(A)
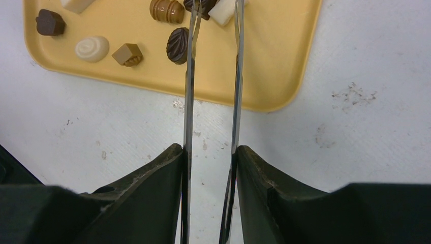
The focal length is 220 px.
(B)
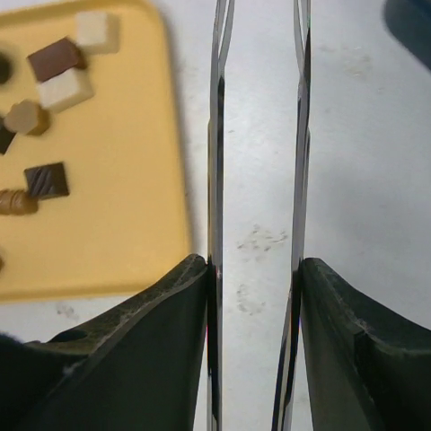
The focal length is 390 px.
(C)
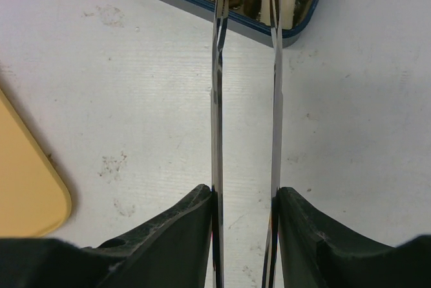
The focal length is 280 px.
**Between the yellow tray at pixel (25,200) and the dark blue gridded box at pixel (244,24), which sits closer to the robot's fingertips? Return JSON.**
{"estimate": "dark blue gridded box"}

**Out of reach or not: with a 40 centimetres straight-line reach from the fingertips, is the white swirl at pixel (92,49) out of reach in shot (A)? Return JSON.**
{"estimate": false}

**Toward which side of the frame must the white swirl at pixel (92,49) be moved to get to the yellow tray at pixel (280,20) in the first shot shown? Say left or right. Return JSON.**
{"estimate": "right"}

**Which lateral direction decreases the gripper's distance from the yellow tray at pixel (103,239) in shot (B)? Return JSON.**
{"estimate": "left"}

